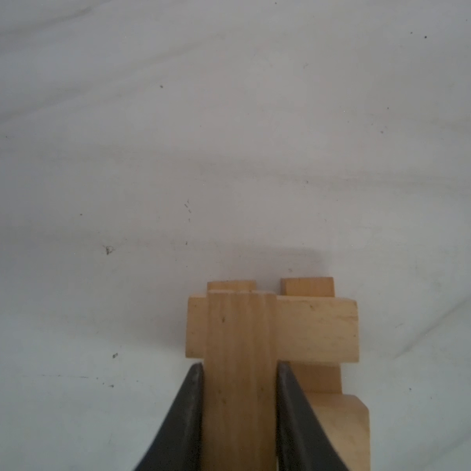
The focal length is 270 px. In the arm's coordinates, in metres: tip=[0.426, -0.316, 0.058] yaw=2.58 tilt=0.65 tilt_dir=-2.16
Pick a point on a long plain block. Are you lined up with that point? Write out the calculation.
Long plain block: at (240, 327)
Spot straight below the gripper: (238, 381)
Error right in the image ≈ 0.001 m
Error up in the image ≈ 0.019 m
Image right, in the arm's axes = (cos(yaw), sin(yaw)) = (cos(2.58), sin(2.58)) = (-0.846, 0.533)
Image up, in the arm's axes = (-sin(yaw), cos(yaw)) = (-0.533, -0.846)
Move = error right × image right + error up × image up = 0.001 × (-0.846, 0.533) + 0.019 × (-0.533, -0.846) = (-0.011, -0.016) m
Target = tip + move = (0.426, -0.316) + (-0.011, -0.016) = (0.415, -0.332) m
Distance to move = √((-0.011)² + (-0.016)²) = 0.019 m
Lined up (within 0.02 m)? 0.019 < 0.02, so yes
